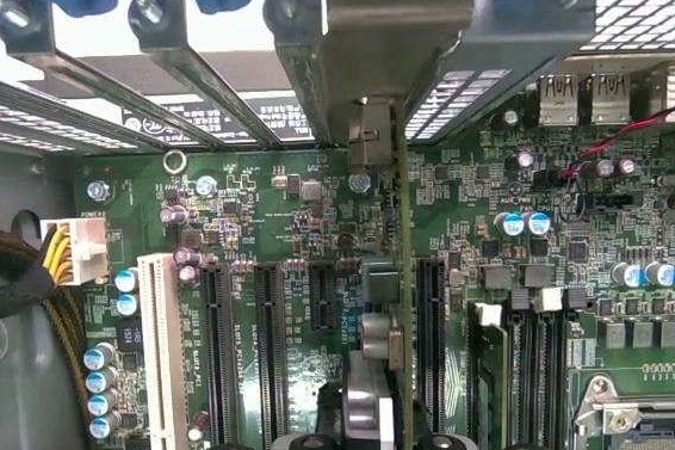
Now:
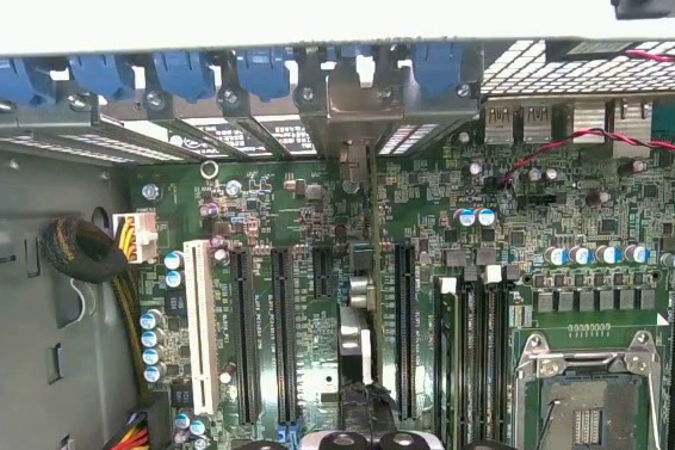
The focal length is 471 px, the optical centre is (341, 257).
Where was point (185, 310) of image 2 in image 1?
[142, 345]
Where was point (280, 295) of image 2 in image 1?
[267, 326]
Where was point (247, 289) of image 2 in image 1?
[223, 317]
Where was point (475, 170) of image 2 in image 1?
[525, 161]
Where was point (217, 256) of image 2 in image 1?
[183, 274]
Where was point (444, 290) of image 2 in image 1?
[484, 321]
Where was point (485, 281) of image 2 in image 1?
[540, 308]
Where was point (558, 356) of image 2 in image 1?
[631, 405]
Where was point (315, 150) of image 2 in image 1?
[313, 136]
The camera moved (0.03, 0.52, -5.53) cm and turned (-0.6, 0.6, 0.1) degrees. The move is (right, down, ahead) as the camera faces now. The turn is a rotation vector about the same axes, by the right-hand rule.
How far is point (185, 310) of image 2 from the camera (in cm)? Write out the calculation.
Match in image 1: (142, 345)
Lens distortion: small
Without the rotation = (142, 345) rotated by (0.6, -0.6, -0.1) degrees = (137, 341)
Parallax in x = 137 - 185 = -48 px
Pixels from centre = 137 - 341 = -204 px
Depth = (focal length * move right - pixels from centre * move ahead) / parallax = (471 * 0.03 - (-204) * (-5.53)) / (-48) = (14.13 - 1128.12) / (-48) = -1113.99 / (-48) = 23.2 cm
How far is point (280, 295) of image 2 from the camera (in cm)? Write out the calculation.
Match in image 1: (267, 326)
Lens distortion: small
Without the rotation = (267, 326) rotated by (0.6, -0.6, -0.1) degrees = (262, 321)
Parallax in y = 321 - 295 = 26 px
Pixels from centre = 321 - 257 = 64 px
Depth = (focal length * move down - pixels from centre * move ahead) / parallax = (471 * 0.52 - 64 * (-5.53)) / 26 = (244.92 - (-353.92)) / 26 = 598.84 / 26 = 23.0 cm
